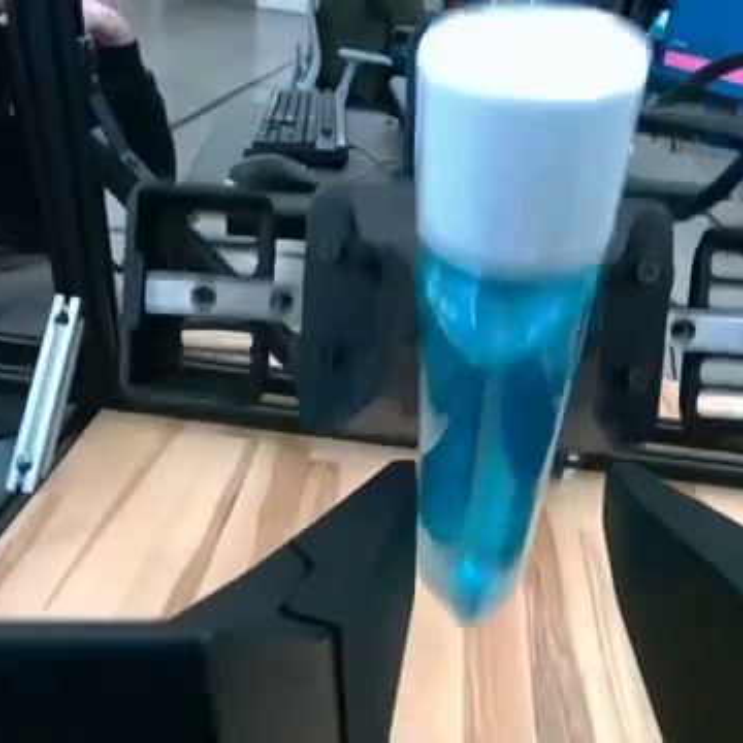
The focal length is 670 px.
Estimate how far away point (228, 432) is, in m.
0.580
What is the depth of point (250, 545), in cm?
47.8
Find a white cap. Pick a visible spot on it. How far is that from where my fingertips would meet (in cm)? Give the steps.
Where the fingertips would meet: pixel (514, 487), depth ~ 10.9 cm
White cap: pixel (533, 71), depth ~ 6.7 cm
Ahead = object depth - fingertip depth = 6.7 - 10.9 = -4.2 cm
Right of the fingertips ~ -0.2 cm
Down from the fingertips ~ -4.9 cm
Straight-line distance = sqrt(ahead**2 + right**2 + down**2) = sqrt((-4.2)**2 + (-0.2)**2 + (-4.9)**2) = 6.5 cm
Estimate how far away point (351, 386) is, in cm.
15.6
